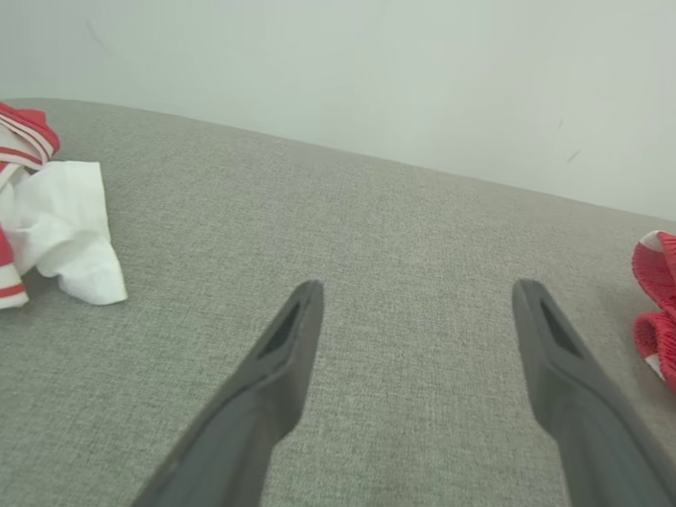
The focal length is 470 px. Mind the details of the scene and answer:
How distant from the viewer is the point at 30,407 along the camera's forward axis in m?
0.187

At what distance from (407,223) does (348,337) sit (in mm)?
123

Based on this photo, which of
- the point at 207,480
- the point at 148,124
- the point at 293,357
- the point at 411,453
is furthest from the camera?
the point at 148,124

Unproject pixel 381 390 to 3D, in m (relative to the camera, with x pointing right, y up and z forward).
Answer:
(0.019, -0.062, 0.203)

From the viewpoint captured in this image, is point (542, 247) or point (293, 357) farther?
point (542, 247)

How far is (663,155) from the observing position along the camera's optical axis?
554 millimetres

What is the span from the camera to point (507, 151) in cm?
58.4

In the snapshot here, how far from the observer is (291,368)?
0.085m

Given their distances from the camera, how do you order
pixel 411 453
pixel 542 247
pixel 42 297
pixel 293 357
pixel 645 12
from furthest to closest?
pixel 645 12
pixel 542 247
pixel 42 297
pixel 411 453
pixel 293 357

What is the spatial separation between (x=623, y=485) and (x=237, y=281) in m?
0.218

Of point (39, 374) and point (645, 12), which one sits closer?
point (39, 374)

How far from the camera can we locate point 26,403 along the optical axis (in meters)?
0.188

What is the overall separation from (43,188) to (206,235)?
8.8cm

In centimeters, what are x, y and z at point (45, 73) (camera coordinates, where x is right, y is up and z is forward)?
(-35.0, 21.7, 61.8)

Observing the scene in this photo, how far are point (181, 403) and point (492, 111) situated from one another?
0.508 metres

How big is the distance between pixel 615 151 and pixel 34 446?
25.26 inches

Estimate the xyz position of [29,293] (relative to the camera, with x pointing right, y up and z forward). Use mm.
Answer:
(-141, -19, 232)

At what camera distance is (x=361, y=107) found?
1.920 ft

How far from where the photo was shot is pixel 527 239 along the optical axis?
328mm

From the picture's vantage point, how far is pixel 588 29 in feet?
1.648

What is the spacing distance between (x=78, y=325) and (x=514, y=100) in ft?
1.700

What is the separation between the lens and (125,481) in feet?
0.551

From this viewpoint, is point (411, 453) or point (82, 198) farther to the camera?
point (82, 198)
